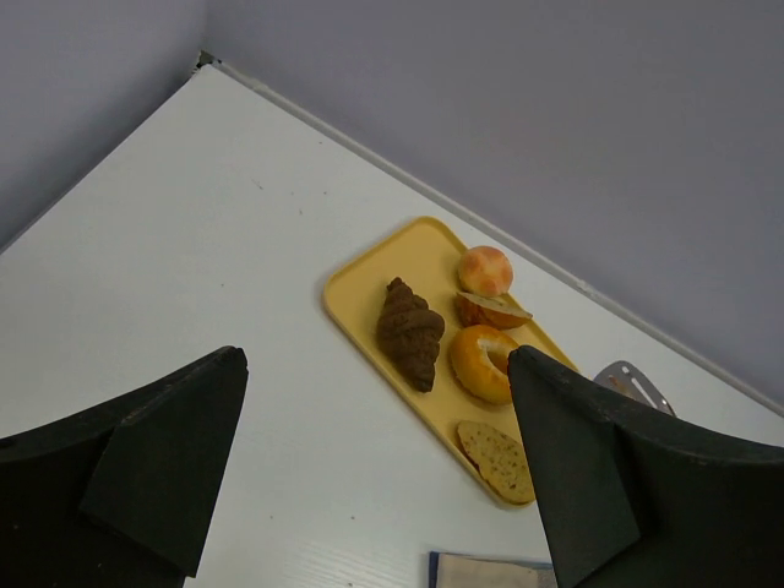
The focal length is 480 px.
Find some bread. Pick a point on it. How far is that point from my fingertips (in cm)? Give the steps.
Where the fingertips would meet: pixel (376, 353), depth ≈ 14.9 cm
Bread: pixel (499, 459), depth ≈ 46.4 cm
Forward = object depth - fingertip depth = 46.4 - 14.9 = 31.5 cm
Right of the fingertips ≈ 10.7 cm
Down from the fingertips ≈ 13.8 cm
Total distance = sqrt(forward^2 + right^2 + down^2) = sqrt(31.5^2 + 10.7^2 + 13.8^2) = 36.0 cm
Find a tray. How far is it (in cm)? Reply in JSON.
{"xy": [423, 254], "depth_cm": 57.8}
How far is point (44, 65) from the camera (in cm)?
37.3
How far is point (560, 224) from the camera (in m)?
0.678
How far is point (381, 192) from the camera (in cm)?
60.2
